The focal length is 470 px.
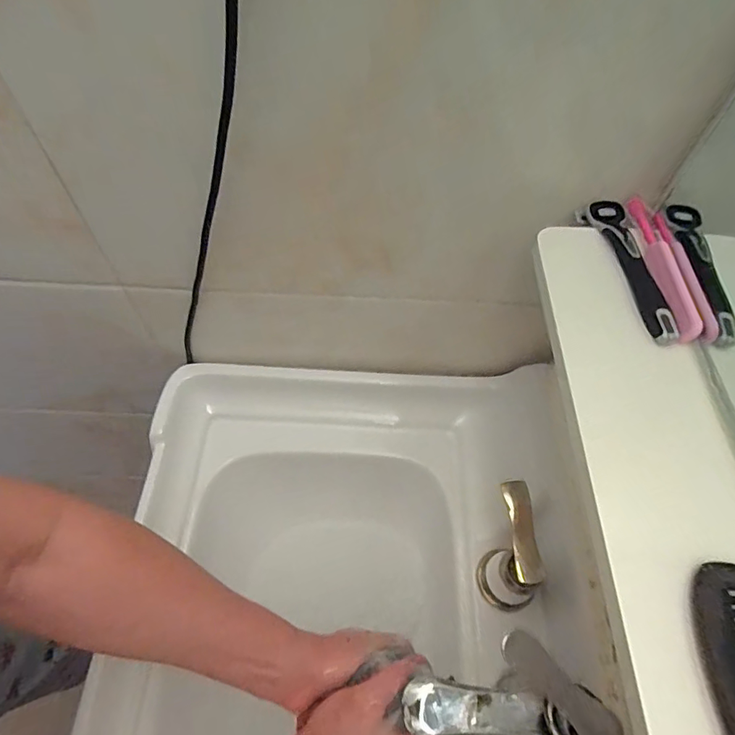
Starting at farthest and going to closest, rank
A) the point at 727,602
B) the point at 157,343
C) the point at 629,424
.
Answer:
the point at 157,343, the point at 629,424, the point at 727,602

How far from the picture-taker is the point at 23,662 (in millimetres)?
585

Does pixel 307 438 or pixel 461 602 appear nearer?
pixel 461 602

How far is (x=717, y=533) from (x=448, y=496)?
0.347 m

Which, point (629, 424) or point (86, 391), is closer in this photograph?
point (629, 424)

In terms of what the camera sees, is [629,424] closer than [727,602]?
No

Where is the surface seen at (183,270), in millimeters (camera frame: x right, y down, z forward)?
(-192, -101, 490)

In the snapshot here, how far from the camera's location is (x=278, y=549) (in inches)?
24.32

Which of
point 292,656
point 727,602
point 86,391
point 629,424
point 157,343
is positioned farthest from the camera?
point 86,391

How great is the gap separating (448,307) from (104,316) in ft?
1.279

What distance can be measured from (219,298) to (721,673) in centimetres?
48.0

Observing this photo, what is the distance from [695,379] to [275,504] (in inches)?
19.08

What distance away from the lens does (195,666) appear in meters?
0.356

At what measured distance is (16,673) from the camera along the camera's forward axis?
0.580 m

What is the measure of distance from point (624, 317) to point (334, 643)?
35.2 cm

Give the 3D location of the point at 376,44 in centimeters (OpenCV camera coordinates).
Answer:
(0.5, -19.7, 28.7)

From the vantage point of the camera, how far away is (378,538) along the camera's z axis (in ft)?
2.009

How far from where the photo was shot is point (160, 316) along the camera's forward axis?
0.532 meters

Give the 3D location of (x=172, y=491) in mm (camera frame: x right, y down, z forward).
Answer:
(-249, 158, 598)

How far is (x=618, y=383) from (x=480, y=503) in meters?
0.307

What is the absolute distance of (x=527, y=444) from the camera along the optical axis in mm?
558

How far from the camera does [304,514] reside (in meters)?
0.617

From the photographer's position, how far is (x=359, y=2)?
26.3 cm
